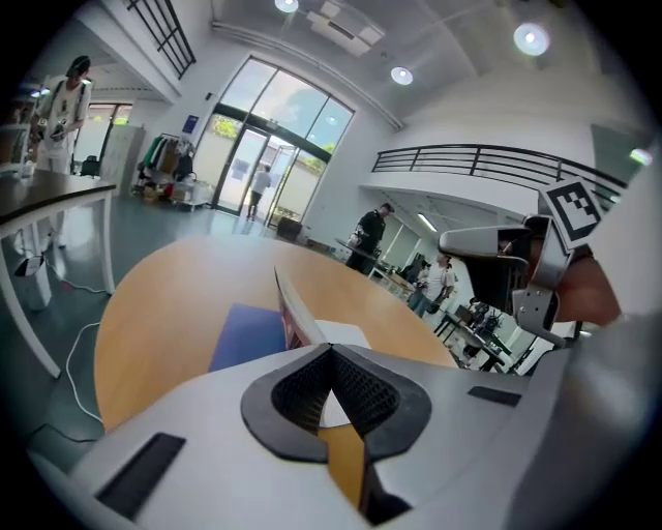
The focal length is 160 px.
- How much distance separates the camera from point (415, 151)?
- About 295.1 cm.
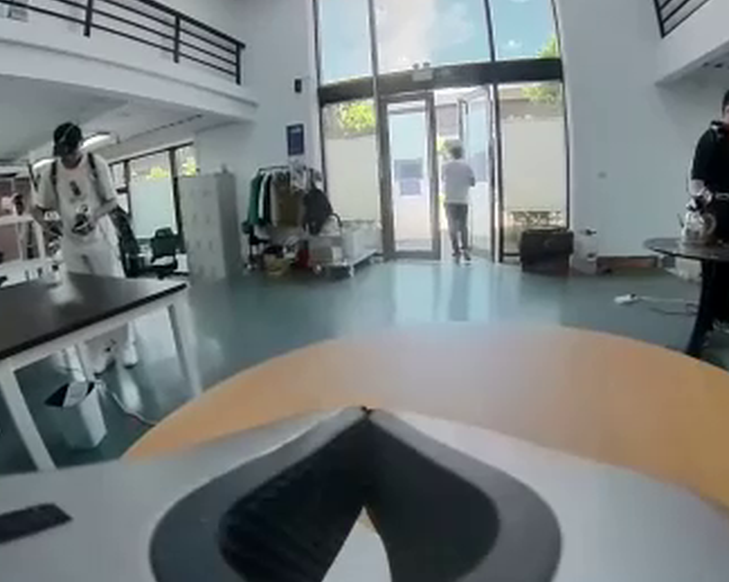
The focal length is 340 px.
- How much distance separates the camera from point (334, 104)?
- About 426.2 cm.
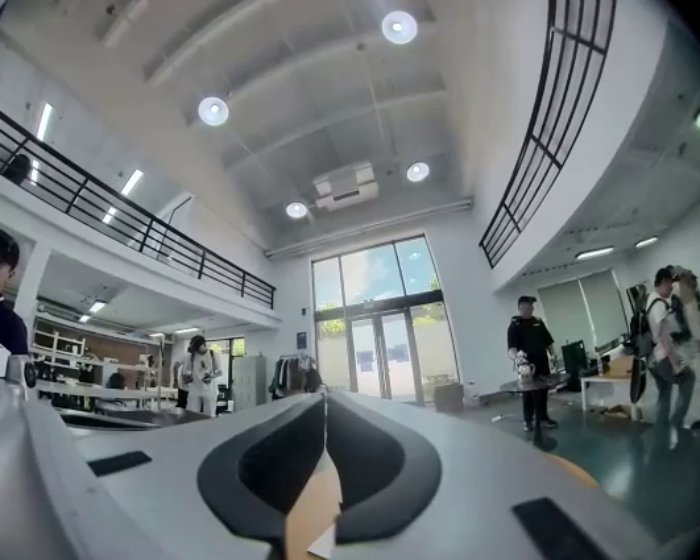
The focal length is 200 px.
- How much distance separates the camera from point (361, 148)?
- About 405.7 cm.
